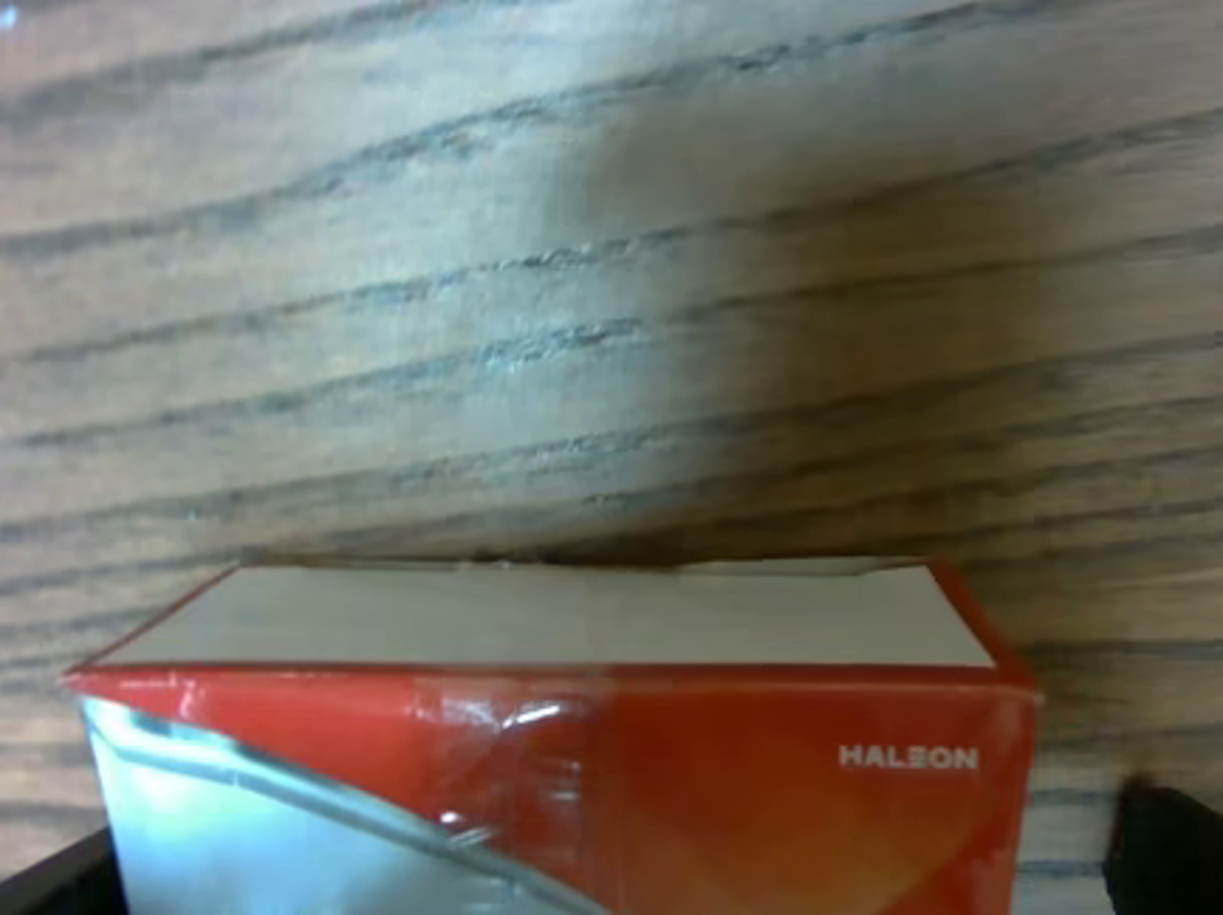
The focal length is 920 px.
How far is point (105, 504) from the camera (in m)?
0.094
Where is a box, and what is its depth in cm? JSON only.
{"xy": [506, 792], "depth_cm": 6.6}
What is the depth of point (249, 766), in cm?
6.7
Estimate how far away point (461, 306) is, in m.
0.085
